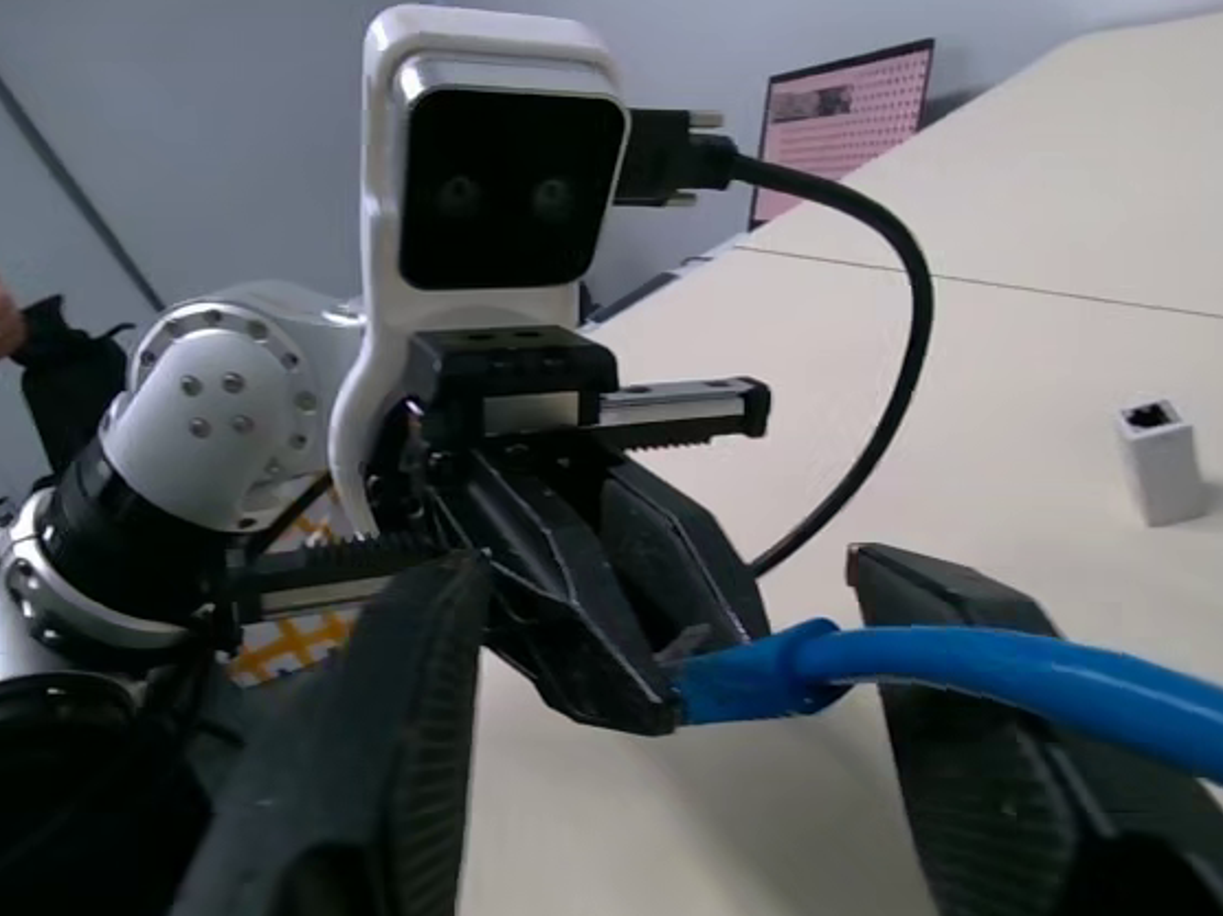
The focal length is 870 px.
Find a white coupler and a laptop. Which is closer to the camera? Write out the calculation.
White coupler: at (1160, 460), depth ≈ 24.5 cm
Laptop: at (844, 106), depth ≈ 89.7 cm
Depths: 24.5 < 89.7
Closer: white coupler
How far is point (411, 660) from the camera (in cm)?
7.0
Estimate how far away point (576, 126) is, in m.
0.152
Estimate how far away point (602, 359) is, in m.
0.163
